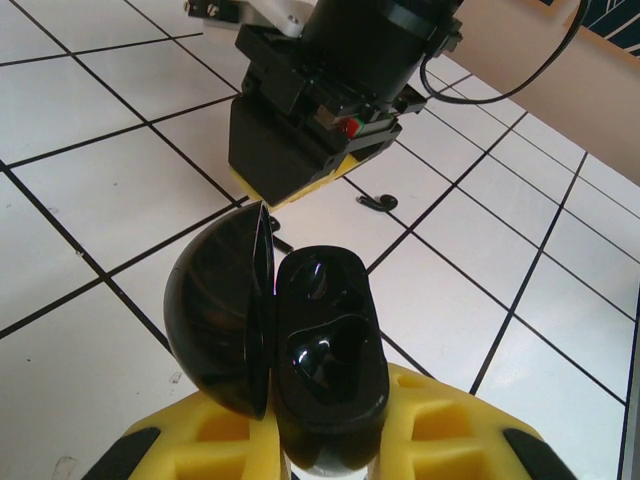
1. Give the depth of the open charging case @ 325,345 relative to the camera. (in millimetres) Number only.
75
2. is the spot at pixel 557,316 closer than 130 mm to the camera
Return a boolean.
False
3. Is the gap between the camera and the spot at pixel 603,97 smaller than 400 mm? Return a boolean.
False
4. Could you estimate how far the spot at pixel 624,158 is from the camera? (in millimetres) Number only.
589
